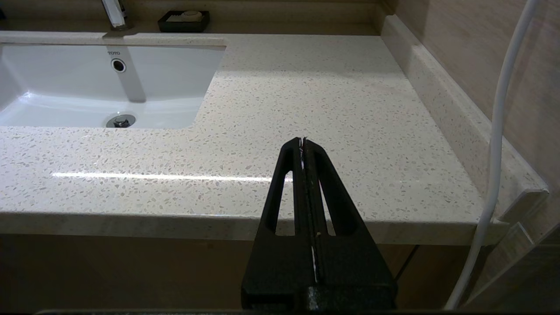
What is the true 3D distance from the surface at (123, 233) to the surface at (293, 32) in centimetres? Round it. Approximately 46 cm.
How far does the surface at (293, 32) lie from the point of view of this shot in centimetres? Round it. Approximately 54 cm.
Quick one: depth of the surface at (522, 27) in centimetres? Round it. Approximately 21 cm.
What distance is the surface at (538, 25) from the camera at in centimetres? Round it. Approximately 22 cm.
